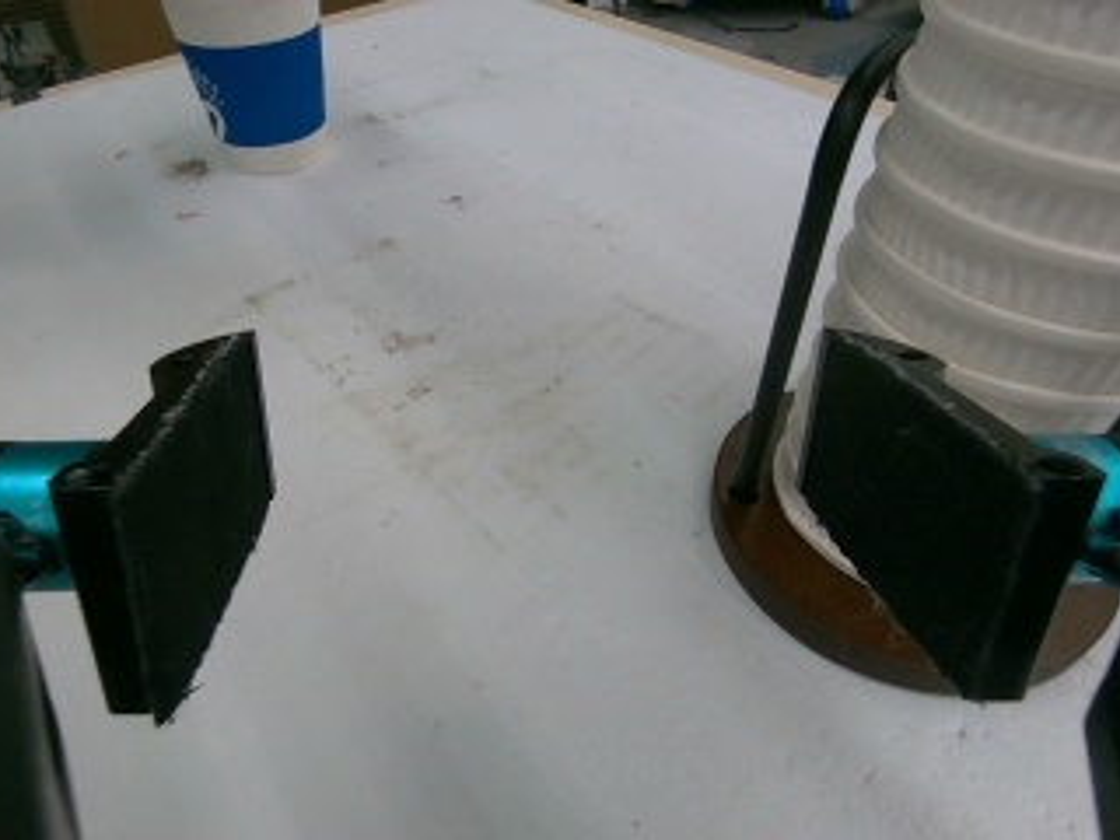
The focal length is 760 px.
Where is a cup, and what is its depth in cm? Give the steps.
Pixel: (246, 40)
Endpoints: (197, 87), (323, 87)
Apparent size = 323 - 197 = 126 px
Real size ≈ 6.3 cm
Depth = focal length × real size / apparent size = 760 × 6.3 / 126 = 38.0 cm
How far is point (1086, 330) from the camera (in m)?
0.135
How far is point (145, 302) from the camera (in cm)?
32.9
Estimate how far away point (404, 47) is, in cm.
55.4
